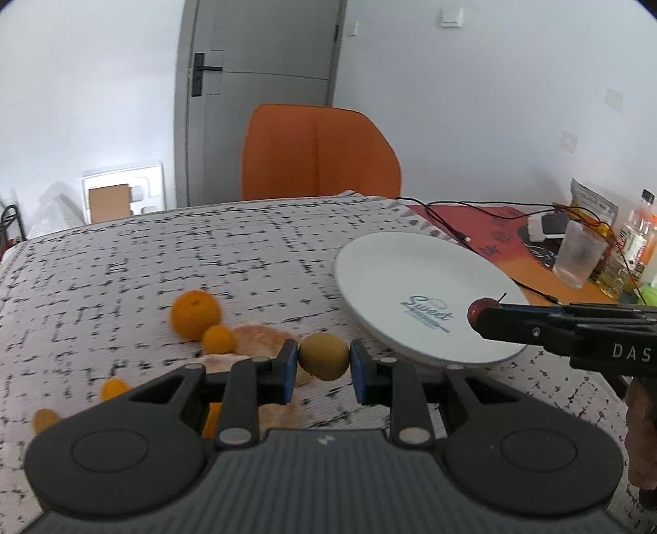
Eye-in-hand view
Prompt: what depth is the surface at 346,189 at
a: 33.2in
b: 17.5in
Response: a

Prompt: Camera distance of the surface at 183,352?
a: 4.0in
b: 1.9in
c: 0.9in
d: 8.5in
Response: d

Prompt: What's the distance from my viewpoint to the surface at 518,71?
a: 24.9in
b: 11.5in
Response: a

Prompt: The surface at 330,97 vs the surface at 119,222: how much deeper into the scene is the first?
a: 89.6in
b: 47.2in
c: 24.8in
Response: b

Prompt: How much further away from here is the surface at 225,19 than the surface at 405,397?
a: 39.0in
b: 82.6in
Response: a

